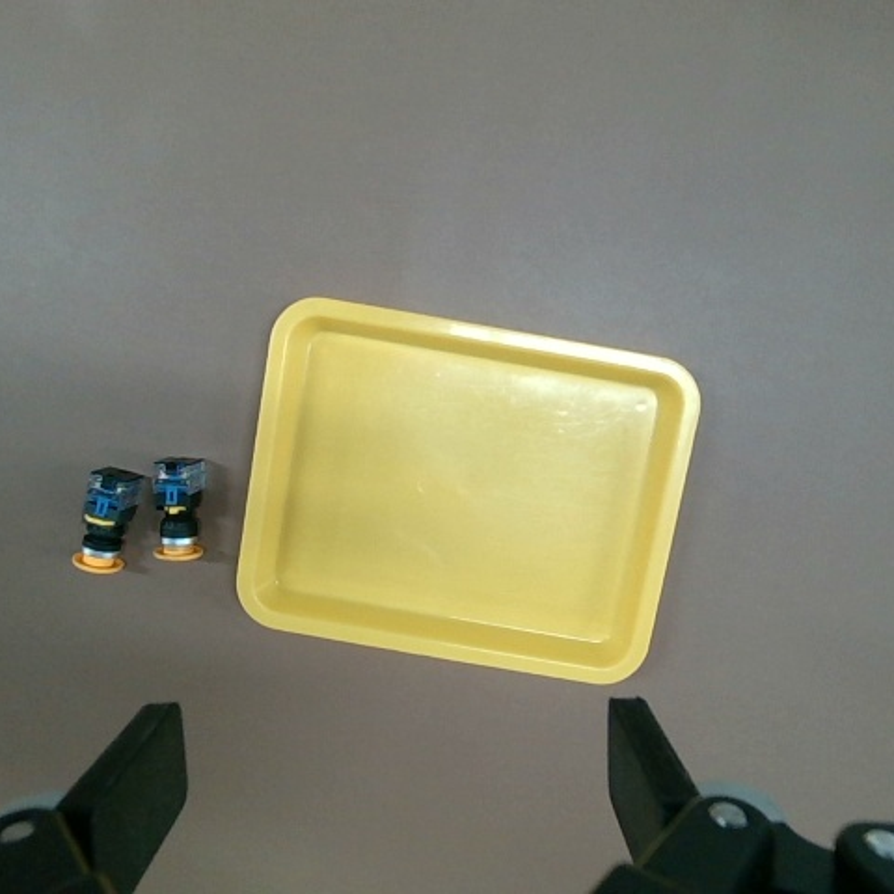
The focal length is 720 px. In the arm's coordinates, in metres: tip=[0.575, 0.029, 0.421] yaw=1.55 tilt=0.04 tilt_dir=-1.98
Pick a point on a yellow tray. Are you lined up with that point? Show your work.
Yellow tray: pixel (466, 485)
Where the gripper would land: (446, 471)
Error right in the picture ≈ 0.016 m
Error up in the picture ≈ -0.011 m
Picture right, in the arm's axes = (cos(yaw), sin(yaw)) = (cos(1.55), sin(1.55)) = (0.021, 1.000)
Picture up, in the arm's axes = (-sin(yaw), cos(yaw)) = (-1.000, 0.021)
Move = error right × picture right + error up × picture up = 0.016 × (0.021, 1.000) + (-0.011) × (-1.000, 0.021) = (0.011, 0.016) m
Goal = tip + move = (0.575, 0.029) + (0.011, 0.016) = (0.586, 0.045) m
Distance to move = √(0.011² + 0.016²) = 0.019 m
Lined up (within 0.02 m)? 0.019 < 0.02, so yes
